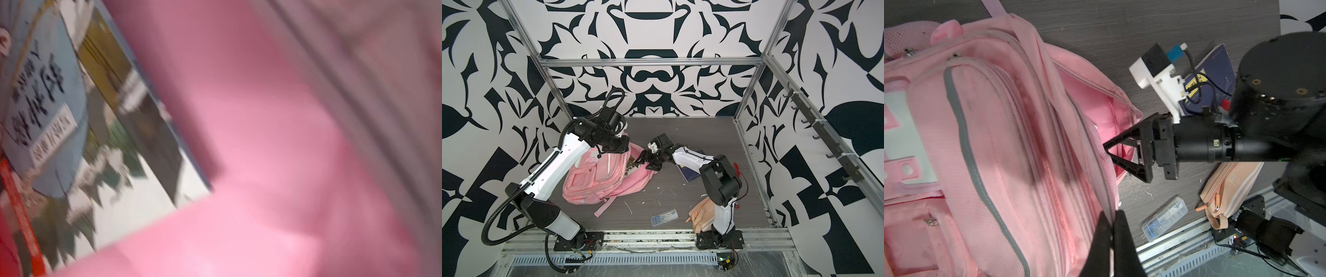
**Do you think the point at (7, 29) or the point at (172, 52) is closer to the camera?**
the point at (172, 52)

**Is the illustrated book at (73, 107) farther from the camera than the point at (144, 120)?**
yep

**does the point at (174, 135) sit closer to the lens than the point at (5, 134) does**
yep

